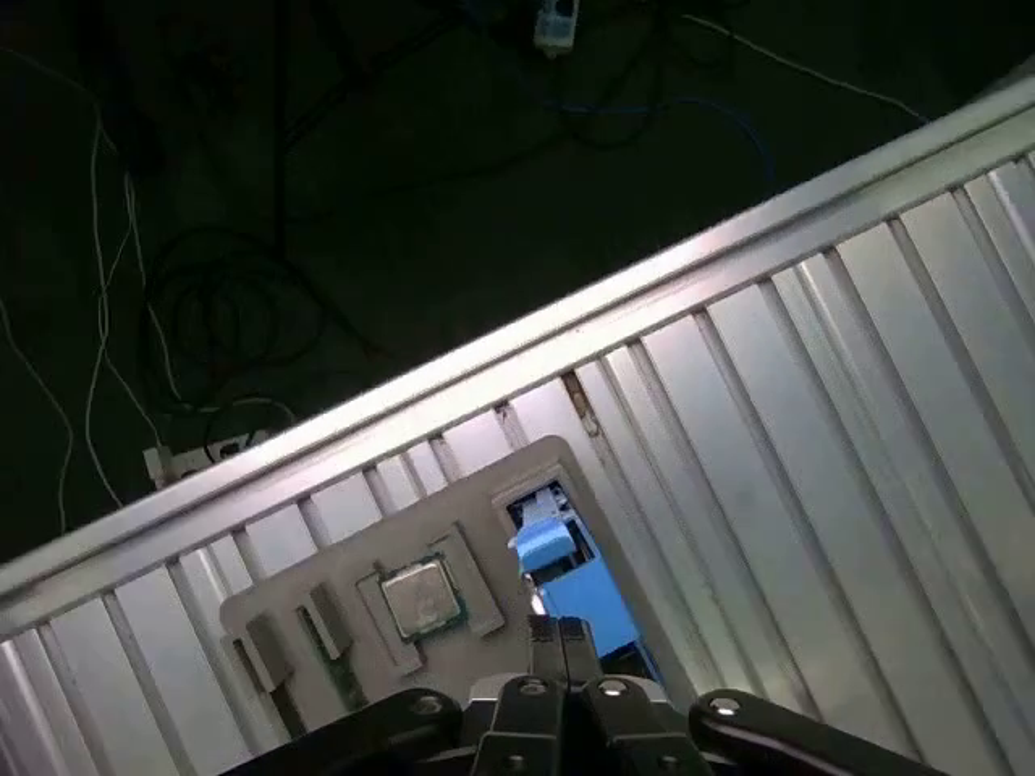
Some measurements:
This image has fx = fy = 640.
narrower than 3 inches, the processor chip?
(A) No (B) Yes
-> B
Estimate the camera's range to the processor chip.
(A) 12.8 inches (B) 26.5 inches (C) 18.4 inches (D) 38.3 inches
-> A
